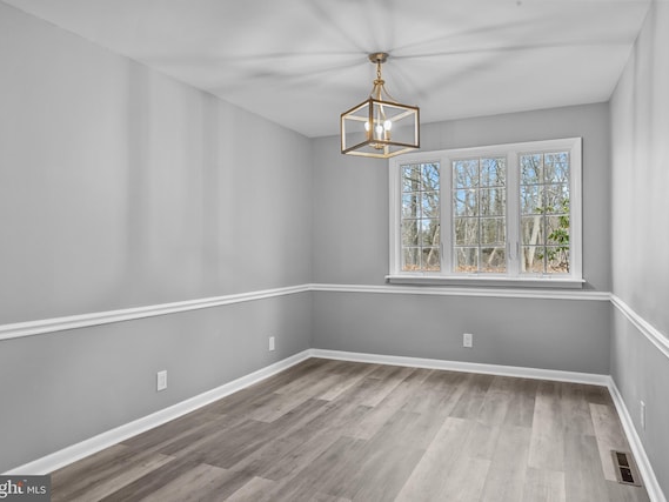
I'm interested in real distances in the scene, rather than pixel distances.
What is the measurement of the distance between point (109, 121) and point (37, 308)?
1228 millimetres

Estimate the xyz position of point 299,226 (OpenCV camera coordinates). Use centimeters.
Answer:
(-39, -27, 503)

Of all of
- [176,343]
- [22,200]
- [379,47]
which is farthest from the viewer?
[176,343]

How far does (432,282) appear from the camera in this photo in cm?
461

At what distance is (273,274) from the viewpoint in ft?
15.0

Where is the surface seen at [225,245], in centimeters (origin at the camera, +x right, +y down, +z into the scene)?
(-94, -5, 392)

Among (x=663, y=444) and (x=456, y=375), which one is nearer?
(x=663, y=444)

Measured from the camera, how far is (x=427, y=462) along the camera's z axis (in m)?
2.64

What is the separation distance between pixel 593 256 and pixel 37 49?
4.38m

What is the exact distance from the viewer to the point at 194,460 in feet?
8.86

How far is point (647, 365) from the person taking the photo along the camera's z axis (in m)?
2.43

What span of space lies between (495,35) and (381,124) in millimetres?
859

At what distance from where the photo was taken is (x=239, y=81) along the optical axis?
138 inches

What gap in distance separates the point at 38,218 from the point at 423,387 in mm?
3173

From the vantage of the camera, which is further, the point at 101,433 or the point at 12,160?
the point at 101,433

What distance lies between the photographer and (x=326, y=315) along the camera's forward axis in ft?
16.9

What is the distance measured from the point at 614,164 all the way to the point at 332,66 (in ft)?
8.05

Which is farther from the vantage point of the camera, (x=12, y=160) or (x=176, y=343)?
(x=176, y=343)

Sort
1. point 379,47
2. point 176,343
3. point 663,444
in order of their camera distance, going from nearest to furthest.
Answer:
point 663,444 → point 379,47 → point 176,343

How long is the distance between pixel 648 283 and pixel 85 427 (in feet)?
10.9

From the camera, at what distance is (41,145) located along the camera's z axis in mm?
2553

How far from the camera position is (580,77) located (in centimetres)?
339

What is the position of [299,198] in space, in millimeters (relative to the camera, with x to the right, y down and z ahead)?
(-387, -585, 5019)
